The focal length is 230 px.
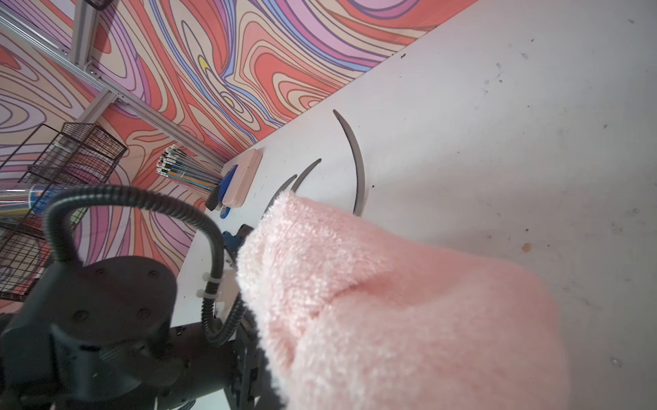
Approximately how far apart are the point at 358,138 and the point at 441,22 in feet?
0.832

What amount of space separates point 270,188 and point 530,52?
1.552 feet

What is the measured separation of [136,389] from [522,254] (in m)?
0.322

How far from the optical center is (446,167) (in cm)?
27.4

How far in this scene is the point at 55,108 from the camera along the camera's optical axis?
612mm

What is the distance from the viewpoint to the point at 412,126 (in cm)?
33.7

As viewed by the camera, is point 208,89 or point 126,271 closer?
point 126,271

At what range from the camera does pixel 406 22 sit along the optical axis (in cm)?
43.2

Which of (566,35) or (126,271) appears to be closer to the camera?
(126,271)

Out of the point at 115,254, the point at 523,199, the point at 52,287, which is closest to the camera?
the point at 52,287

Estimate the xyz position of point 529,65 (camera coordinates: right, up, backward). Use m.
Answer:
(0.242, 0.148, -0.261)

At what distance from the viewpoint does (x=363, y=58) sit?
50.0 centimetres

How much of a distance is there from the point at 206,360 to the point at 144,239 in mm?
666

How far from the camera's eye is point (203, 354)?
0.662 feet

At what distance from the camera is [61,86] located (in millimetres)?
627

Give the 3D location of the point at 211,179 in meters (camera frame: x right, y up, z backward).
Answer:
(-0.303, 0.068, -0.663)

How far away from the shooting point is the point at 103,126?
2.235 feet

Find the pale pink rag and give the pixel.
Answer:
(390,302)
